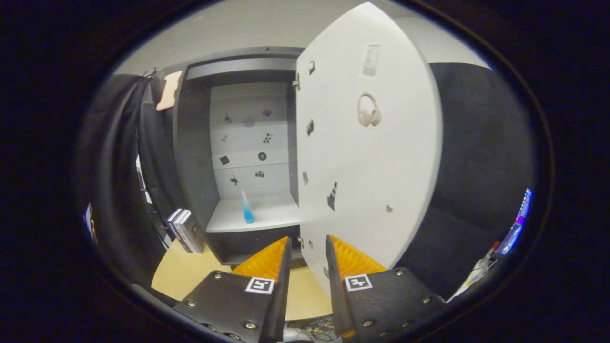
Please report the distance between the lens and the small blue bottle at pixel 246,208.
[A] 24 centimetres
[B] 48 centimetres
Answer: B
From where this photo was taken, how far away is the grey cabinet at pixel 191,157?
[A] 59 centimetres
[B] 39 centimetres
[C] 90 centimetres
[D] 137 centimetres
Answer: B
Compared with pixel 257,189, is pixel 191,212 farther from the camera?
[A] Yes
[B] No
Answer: B
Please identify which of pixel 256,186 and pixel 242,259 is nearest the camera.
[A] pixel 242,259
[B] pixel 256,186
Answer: A
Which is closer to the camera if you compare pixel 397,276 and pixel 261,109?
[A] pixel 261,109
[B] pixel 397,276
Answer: B
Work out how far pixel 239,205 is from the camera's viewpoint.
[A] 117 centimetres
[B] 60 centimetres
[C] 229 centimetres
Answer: B
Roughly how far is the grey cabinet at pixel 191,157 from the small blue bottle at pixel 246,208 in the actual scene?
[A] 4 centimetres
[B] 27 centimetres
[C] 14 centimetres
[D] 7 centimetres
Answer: B
